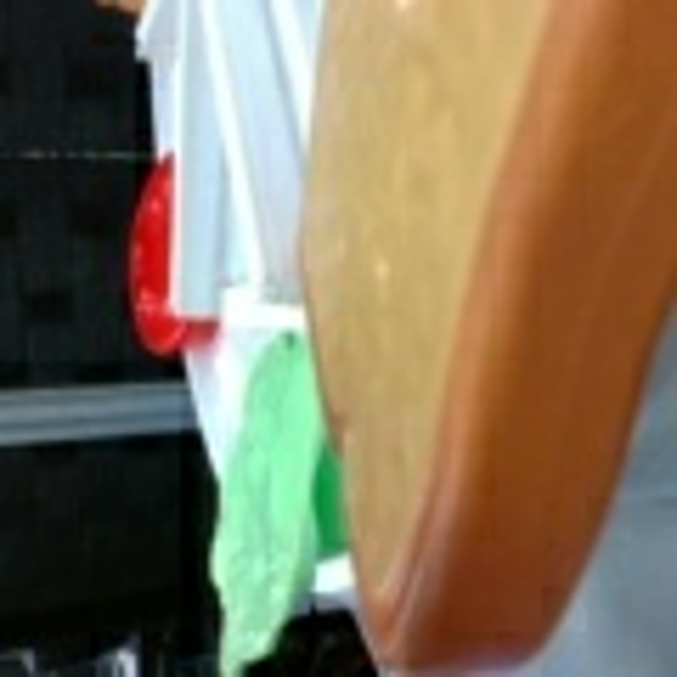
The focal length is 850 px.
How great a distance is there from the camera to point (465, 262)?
0.182 feet

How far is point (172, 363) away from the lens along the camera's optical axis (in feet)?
2.41

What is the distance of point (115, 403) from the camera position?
0.55 metres

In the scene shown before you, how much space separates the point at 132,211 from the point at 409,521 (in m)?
0.63

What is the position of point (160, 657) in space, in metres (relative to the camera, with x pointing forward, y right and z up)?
(0.904, -0.215, -0.306)

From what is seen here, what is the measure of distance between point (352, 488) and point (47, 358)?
0.68m

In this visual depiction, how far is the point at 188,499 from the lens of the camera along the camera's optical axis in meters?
0.80

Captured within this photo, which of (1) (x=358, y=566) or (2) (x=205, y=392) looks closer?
(1) (x=358, y=566)

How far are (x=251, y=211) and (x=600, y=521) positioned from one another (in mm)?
92

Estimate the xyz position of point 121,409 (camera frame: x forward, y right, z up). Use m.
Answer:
(0.544, -0.155, -0.028)

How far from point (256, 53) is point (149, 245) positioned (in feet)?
0.47

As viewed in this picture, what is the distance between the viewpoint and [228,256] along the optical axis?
21.0 centimetres

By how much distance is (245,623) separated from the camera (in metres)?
0.17

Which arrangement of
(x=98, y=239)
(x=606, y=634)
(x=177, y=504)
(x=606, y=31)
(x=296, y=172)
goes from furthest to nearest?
(x=177, y=504)
(x=98, y=239)
(x=606, y=634)
(x=296, y=172)
(x=606, y=31)

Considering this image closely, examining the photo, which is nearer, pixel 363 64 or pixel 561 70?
pixel 561 70

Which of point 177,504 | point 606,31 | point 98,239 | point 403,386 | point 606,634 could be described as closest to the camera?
point 606,31

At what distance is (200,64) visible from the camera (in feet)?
0.61

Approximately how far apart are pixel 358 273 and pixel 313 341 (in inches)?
1.11

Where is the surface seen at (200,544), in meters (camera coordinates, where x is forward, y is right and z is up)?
(0.834, -0.161, -0.174)

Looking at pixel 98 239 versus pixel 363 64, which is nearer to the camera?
pixel 363 64

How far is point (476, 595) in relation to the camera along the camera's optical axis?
62 millimetres

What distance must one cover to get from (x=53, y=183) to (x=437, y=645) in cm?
63.9

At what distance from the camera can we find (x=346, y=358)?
0.289 feet
